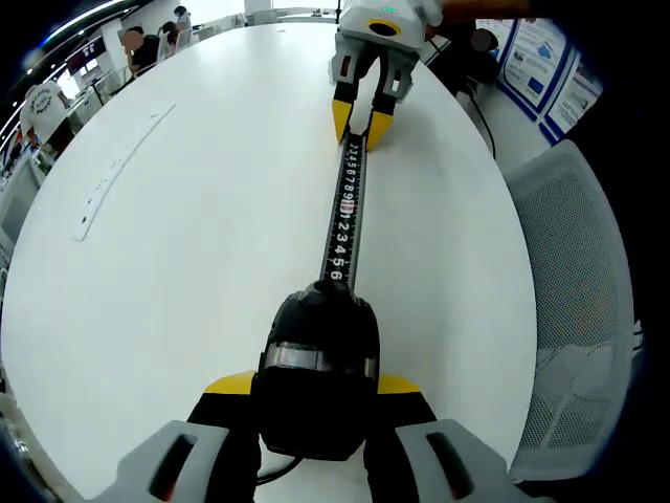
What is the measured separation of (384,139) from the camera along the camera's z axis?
22.9cm

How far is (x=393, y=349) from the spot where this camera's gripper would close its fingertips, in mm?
62

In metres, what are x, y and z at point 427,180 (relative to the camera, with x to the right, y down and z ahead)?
(0.118, -0.092, 0.209)

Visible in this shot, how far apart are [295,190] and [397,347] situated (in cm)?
16.0

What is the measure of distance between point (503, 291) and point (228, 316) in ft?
0.843

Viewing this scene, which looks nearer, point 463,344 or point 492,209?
point 463,344

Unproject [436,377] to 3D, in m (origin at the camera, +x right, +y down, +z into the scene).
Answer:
(0.093, 0.090, 0.142)

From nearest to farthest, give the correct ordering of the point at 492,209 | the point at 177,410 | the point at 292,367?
the point at 292,367 → the point at 177,410 → the point at 492,209

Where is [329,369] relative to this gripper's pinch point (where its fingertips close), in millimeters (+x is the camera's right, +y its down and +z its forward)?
(0, -22, -44)

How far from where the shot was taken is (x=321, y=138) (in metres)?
0.225

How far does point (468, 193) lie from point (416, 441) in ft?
0.844

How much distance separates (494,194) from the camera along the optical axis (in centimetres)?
21.3

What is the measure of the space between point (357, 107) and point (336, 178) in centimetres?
15.9

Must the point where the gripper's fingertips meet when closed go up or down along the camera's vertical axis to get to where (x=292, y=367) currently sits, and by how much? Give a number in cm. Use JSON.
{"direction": "up", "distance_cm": 2.2}

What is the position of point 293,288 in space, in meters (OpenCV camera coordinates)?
(-0.020, 0.018, 0.165)

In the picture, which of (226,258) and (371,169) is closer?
(226,258)

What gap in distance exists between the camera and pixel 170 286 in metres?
0.161

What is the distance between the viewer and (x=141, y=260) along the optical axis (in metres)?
0.168

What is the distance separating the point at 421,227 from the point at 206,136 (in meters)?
0.282

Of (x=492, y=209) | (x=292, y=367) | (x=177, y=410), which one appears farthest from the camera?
(x=492, y=209)

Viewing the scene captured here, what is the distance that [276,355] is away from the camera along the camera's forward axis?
76 mm

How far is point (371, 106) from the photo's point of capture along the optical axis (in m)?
0.261

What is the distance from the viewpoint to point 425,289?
16.7 cm

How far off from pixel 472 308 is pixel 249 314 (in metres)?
0.190

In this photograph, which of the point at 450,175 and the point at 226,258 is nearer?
the point at 226,258

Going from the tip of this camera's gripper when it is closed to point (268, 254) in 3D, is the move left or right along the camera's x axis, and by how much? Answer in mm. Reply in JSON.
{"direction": "left", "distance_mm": 45}

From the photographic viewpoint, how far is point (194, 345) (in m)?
0.146
